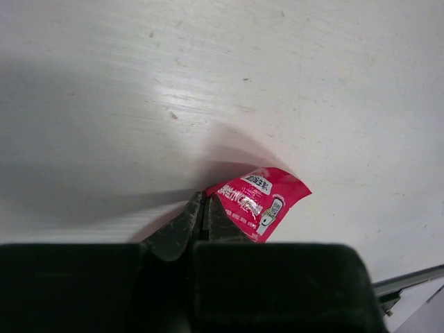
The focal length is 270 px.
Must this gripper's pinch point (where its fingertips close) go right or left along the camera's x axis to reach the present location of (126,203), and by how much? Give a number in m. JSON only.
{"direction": "left", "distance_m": 0.041}

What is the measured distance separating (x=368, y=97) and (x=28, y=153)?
18.1cm

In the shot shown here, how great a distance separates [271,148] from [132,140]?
0.256 feet

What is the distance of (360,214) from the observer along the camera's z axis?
244mm

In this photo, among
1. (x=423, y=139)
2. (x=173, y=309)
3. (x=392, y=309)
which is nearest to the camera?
(x=173, y=309)

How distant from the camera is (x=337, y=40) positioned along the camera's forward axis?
134mm

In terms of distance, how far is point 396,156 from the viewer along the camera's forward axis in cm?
21.5

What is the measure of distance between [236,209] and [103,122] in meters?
0.084

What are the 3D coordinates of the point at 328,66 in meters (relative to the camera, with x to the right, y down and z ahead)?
(0.058, -0.053, 0.141)

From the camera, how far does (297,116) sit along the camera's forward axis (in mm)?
151

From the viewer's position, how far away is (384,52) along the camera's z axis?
15.0 cm

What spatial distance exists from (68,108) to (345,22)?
131 millimetres

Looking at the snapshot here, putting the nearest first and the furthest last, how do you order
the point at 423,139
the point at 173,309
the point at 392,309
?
the point at 173,309
the point at 423,139
the point at 392,309

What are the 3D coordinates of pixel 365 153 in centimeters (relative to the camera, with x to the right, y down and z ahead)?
(10.7, -1.2, 19.6)

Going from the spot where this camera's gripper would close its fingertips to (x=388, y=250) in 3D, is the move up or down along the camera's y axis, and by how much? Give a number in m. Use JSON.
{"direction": "down", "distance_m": 0.081}

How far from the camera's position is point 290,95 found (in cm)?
14.1

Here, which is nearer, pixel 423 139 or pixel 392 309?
pixel 423 139

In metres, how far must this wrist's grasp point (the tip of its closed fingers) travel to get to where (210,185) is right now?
0.009

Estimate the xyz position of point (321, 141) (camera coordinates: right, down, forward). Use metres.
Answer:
(0.066, -0.017, 0.171)

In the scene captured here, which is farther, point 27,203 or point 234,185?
point 234,185

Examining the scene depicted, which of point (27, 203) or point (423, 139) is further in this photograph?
point (423, 139)

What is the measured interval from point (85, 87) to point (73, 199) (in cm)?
5.3

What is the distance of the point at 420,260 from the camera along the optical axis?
394mm

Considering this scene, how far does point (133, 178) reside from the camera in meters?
0.132

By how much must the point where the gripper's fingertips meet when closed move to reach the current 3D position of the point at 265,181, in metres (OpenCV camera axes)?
(0.034, -0.010, 0.010)

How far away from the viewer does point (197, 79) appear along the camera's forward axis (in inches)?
4.64

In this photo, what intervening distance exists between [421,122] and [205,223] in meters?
0.197
